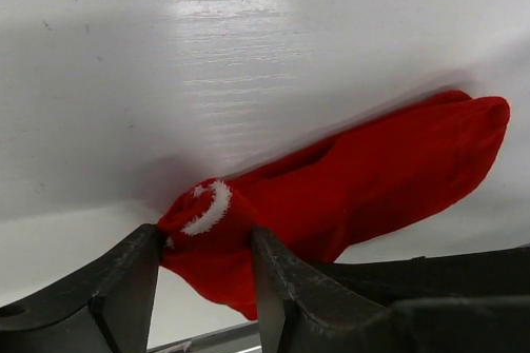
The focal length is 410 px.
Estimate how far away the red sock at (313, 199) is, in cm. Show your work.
True size ≈ 15.0 cm
Endpoints: (183, 276), (493, 96)
Size in the image = √((493 − 183)² + (276 − 96)²) = 358 px
Depth = focal length × true size / size in the image = 410 × 15.0 / 358 = 17.2 cm
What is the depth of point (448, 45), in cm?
15.9
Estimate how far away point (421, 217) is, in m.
0.210
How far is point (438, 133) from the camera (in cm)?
17.6
